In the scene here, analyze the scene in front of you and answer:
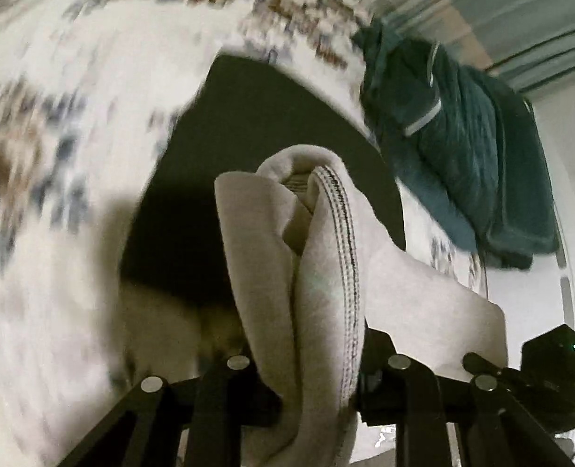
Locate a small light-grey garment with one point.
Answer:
(308,269)

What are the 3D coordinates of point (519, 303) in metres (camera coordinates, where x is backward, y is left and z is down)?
(-0.794, -0.855, 0.267)

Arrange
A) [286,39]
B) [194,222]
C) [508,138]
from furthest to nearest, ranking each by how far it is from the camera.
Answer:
[508,138], [286,39], [194,222]

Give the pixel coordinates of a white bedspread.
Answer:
(55, 147)

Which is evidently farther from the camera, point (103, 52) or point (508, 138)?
point (508, 138)

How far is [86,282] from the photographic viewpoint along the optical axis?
0.246 meters

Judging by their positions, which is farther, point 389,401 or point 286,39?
point 286,39

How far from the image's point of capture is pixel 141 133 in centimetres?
32.3

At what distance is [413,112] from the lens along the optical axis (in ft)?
1.828

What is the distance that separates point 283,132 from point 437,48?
1.983ft

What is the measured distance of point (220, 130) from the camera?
9.19 inches

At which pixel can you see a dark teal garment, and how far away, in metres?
(454,147), 0.592 metres

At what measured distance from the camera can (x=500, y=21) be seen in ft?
2.560

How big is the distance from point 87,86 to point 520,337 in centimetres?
133.3

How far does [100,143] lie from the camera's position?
0.940 feet

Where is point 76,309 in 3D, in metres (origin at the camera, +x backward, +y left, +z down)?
(-0.231, 0.220, 0.078)

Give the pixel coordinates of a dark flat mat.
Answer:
(266,115)

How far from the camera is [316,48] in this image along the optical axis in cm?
61.4

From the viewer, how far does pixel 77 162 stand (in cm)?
26.5

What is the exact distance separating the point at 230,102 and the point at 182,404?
0.246 metres

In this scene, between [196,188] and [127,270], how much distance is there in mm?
90
